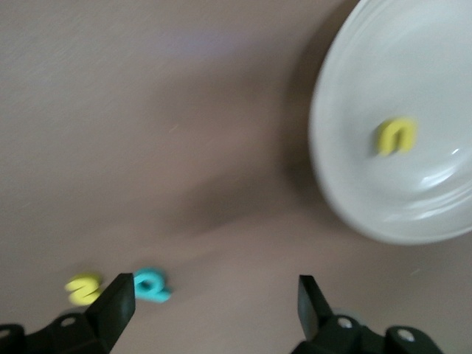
Camera frame vertical offset sign from the gripper's centerline for the beige plate at (434, 73) ... up
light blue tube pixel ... Not found.
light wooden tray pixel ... No light wooden tray in this image.
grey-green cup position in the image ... Not in this picture.
